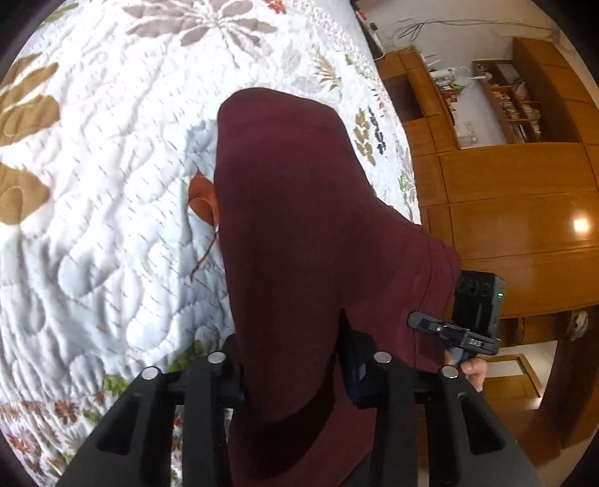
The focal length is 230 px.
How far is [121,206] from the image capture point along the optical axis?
0.067 meters

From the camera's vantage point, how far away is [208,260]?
101 millimetres

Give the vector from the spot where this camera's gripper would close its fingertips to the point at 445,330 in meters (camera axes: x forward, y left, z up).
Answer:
(0.052, -0.142, -0.038)

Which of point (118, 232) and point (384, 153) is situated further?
point (384, 153)

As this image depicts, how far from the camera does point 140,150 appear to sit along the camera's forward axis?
0.073 metres

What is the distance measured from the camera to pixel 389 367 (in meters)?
0.070

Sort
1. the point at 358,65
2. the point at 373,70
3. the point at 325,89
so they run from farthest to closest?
1. the point at 373,70
2. the point at 358,65
3. the point at 325,89

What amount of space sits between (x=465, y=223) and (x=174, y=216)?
4.988 ft

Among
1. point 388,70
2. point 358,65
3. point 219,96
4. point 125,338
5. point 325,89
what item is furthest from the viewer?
point 388,70

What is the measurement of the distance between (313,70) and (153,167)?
209 millimetres

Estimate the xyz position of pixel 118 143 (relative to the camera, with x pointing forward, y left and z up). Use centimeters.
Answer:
(6.4, 7.4, 4.6)

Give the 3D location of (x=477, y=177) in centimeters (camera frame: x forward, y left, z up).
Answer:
(107.8, -113.3, 49.6)

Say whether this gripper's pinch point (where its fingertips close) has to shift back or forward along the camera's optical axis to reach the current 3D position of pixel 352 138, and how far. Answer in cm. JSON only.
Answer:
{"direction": "forward", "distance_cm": 10.5}

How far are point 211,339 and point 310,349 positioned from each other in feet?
0.157

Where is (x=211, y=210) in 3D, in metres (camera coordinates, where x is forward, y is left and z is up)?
(0.103, 0.042, 0.021)

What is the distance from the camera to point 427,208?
128.9 centimetres

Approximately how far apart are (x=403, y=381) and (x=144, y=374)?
0.090 meters

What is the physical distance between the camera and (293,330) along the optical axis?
0.283 feet

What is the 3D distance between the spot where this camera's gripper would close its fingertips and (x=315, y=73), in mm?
236

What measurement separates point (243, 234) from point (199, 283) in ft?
0.109

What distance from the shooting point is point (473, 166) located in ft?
3.573

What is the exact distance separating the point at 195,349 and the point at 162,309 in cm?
2.5

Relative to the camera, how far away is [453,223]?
46.85 inches

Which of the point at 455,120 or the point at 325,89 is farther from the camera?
the point at 455,120

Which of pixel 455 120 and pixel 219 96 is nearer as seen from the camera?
pixel 219 96

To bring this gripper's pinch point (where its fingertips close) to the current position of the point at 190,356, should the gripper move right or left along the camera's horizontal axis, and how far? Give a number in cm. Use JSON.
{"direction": "left", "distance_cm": 4.9}

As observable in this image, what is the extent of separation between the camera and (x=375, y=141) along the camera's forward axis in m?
0.299
